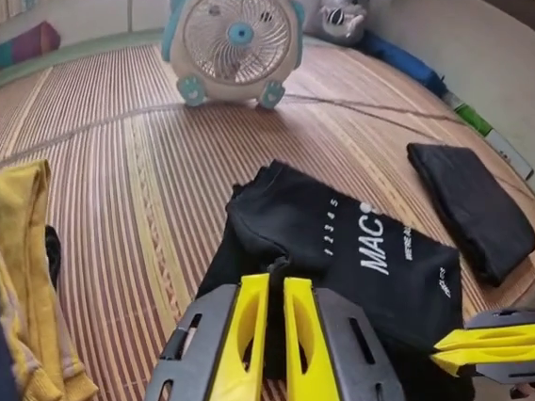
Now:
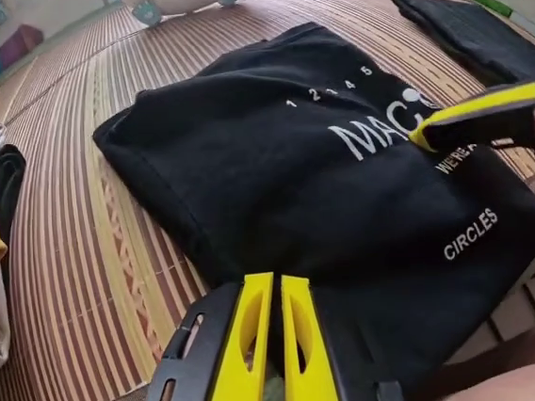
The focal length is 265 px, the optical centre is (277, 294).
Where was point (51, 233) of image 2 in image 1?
[121, 361]
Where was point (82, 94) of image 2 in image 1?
[124, 180]
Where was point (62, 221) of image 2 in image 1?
[134, 352]
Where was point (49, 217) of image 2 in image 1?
[115, 341]
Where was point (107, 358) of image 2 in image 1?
out of view
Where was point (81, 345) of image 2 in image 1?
out of view
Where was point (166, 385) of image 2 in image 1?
on the gripper
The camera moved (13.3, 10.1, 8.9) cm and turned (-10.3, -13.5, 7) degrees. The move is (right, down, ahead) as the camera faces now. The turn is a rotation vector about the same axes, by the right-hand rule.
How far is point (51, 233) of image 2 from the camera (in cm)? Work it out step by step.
In image 1: (121, 361)
Lens distortion: too large to triangulate
Depth: about 20.8 cm
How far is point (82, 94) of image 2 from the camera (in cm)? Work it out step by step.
In image 1: (124, 180)
Lens distortion: too large to triangulate
Depth: about 28.0 cm
